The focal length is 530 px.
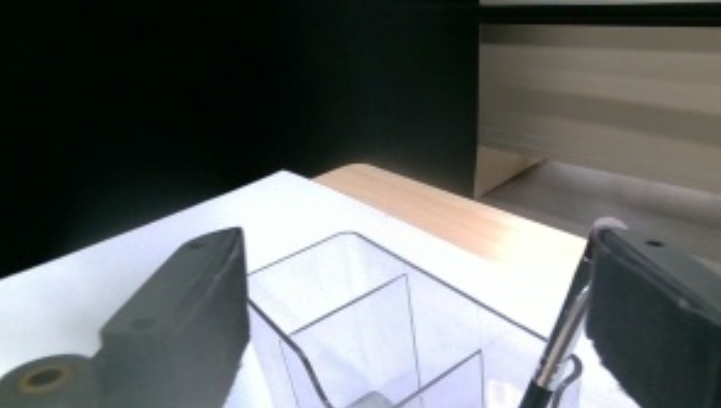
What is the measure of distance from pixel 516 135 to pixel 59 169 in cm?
124.5

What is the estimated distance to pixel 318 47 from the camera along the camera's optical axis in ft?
4.698

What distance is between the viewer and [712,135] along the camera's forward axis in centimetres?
121.4

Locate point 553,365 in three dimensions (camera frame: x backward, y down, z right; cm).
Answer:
(-14.9, 4.6, 5.6)

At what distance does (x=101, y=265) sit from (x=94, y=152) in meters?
0.752

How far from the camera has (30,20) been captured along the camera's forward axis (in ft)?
3.358

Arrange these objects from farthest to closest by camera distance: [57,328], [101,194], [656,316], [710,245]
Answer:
[710,245], [101,194], [57,328], [656,316]

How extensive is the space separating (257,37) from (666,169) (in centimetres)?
107.6

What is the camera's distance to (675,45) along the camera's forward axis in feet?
3.967

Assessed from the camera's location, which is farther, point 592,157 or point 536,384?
point 592,157

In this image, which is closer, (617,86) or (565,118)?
(617,86)

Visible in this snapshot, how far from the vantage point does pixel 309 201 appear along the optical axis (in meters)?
0.532

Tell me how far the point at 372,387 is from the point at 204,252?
15.9cm

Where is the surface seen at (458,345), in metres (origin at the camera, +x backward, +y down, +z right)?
(-0.200, 0.054, 0.038)

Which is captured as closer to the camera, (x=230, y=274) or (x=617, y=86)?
(x=230, y=274)

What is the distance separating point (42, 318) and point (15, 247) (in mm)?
805

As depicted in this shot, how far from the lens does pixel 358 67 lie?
1.480 m

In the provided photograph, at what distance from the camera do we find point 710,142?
4.010 ft

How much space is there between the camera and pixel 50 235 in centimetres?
110.7

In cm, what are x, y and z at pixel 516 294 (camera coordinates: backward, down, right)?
(-34.4, 6.0, 10.3)

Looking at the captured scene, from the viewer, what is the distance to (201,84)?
1.257 metres

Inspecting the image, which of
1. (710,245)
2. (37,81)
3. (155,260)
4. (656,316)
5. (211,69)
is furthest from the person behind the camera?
(710,245)

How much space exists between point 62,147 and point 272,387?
3.427ft
